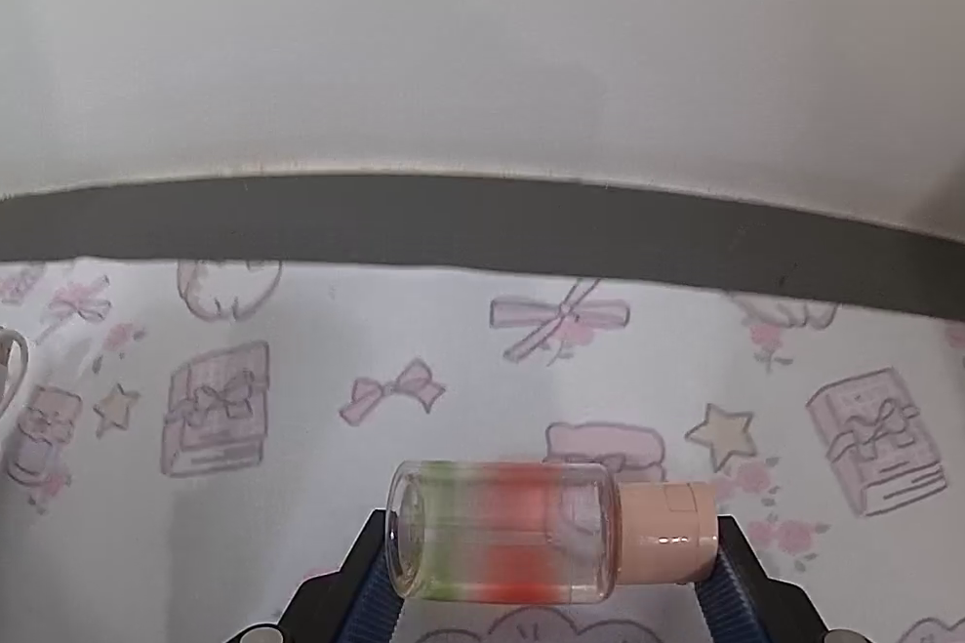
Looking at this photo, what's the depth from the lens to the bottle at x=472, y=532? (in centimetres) 10.1
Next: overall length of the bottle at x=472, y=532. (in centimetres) 5.9
